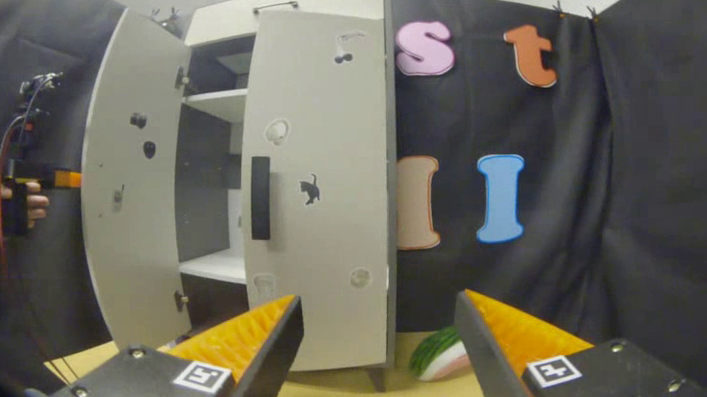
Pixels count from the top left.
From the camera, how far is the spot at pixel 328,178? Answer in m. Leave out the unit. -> 0.539
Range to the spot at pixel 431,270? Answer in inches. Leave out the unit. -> 35.8
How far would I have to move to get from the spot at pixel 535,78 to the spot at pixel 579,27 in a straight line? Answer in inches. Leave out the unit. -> 16.3
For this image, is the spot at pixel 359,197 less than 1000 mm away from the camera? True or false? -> true
